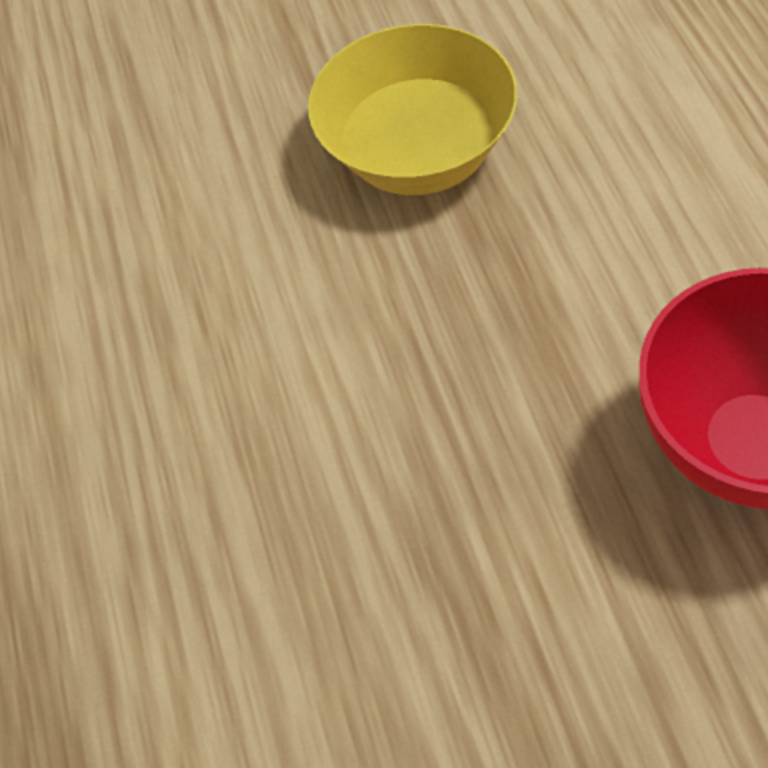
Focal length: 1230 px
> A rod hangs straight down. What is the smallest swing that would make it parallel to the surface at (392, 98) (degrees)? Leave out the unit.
90
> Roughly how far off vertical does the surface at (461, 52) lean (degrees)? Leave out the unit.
26
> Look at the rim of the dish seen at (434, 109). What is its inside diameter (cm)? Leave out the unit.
9.2
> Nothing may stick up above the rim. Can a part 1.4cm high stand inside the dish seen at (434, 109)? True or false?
True
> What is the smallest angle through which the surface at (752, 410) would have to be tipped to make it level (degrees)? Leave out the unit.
0
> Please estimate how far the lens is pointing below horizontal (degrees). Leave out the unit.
57
